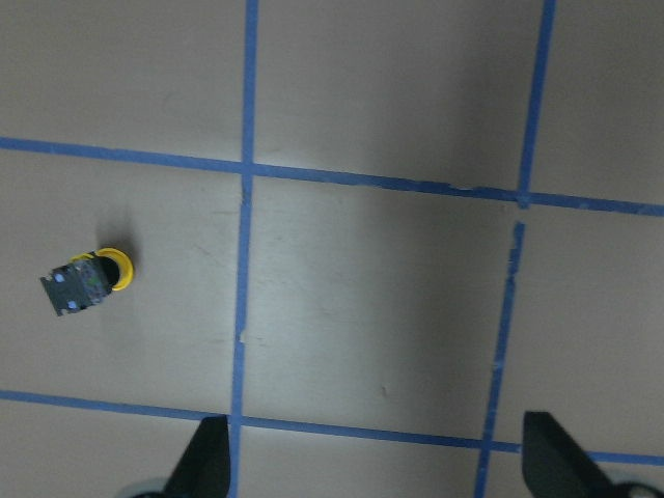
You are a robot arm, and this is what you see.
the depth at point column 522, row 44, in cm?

39.3 cm

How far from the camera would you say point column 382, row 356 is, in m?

0.449 m

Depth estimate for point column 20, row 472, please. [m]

0.482 m

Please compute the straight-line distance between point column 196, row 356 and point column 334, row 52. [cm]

30.0 cm

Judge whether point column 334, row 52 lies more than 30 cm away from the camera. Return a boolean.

True

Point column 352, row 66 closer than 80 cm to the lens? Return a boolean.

True

